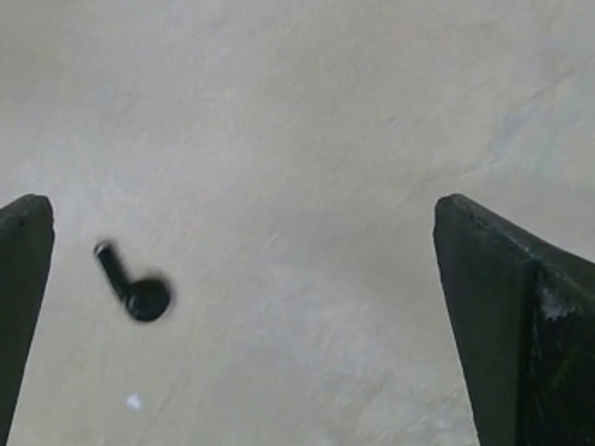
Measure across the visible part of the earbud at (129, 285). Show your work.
True size ≈ 2.8 cm
Opposite edges: (100, 265), (165, 310)
Size in pixels = √((165 − 100)² + (310 − 265)²) = 79 px
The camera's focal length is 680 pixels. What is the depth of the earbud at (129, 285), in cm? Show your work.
Depth = focal length × true size ÷ size in pixels = 680 × 2.8 ÷ 79 = 24.1 cm
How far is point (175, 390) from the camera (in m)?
0.245
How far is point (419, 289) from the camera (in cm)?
22.6
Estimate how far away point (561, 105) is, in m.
0.211
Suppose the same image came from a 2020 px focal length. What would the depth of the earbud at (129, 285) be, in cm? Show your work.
Depth = focal length × true size ÷ size in pixels = 2020 × 2.8 ÷ 79 = 71.6 cm
